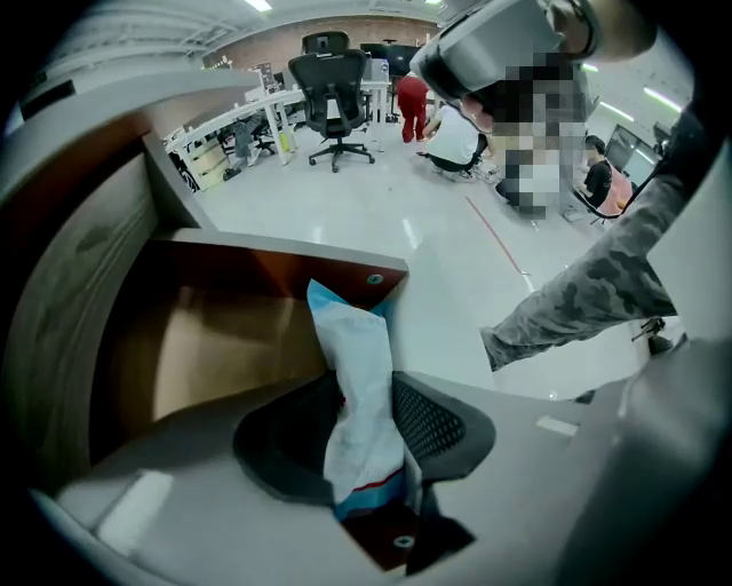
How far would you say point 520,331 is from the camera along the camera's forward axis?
346mm

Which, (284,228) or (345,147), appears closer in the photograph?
(284,228)

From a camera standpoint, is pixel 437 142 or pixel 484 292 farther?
pixel 437 142

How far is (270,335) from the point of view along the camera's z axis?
112mm

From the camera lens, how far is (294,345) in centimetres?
11.5

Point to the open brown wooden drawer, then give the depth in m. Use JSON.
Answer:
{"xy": [217, 342], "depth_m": 0.094}

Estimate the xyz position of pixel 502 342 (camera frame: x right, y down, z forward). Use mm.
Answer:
(412, 167, 420)

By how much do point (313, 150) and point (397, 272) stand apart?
2542mm

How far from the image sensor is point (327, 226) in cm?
103.7

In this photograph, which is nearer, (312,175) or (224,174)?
(312,175)

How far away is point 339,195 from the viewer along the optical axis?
4.011ft

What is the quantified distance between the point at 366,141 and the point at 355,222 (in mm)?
1816

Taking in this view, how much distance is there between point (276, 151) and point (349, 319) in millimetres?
2951

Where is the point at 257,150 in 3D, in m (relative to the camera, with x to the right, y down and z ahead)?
(-1.447, -1.848, 1.725)

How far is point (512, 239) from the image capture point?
38.57 inches

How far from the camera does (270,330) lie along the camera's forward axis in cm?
11.4

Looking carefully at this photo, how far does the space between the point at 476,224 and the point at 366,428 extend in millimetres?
1342

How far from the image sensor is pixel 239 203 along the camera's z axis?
126.5cm
